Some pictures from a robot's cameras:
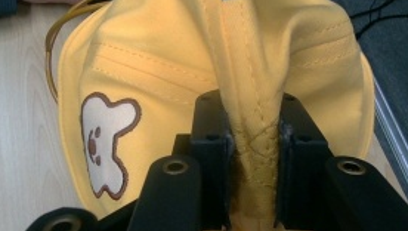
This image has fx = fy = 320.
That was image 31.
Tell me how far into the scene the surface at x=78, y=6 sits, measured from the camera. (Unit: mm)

about 401 mm

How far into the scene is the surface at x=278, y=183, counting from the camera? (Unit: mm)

about 88 mm

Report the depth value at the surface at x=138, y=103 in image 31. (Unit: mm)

about 121 mm

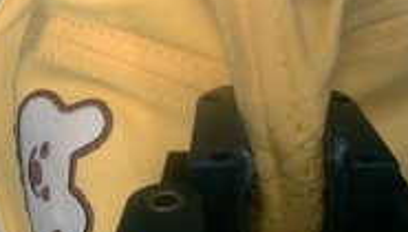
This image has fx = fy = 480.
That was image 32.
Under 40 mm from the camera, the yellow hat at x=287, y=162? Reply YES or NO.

NO

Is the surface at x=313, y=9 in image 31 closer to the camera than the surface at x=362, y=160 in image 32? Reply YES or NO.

NO

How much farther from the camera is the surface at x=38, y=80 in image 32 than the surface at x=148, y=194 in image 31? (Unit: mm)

68 mm

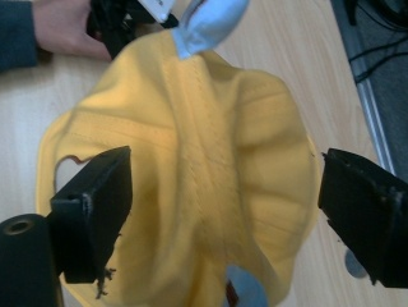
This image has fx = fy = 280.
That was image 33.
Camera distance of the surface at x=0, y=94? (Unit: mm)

about 342 mm

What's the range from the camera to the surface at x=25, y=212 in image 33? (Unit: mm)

about 326 mm

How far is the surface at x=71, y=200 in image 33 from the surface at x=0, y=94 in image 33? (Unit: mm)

about 368 mm

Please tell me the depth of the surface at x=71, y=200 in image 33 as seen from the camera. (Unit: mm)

about 64 mm

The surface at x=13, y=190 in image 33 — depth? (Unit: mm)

about 327 mm

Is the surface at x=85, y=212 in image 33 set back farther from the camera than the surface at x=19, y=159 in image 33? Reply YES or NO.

NO

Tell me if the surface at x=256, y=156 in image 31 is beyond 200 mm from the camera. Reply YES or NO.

NO

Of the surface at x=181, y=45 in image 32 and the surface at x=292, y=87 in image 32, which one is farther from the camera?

the surface at x=181, y=45 in image 32

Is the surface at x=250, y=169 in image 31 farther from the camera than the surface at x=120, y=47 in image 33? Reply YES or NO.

NO

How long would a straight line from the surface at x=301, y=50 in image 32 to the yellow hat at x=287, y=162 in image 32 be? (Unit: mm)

about 21 mm

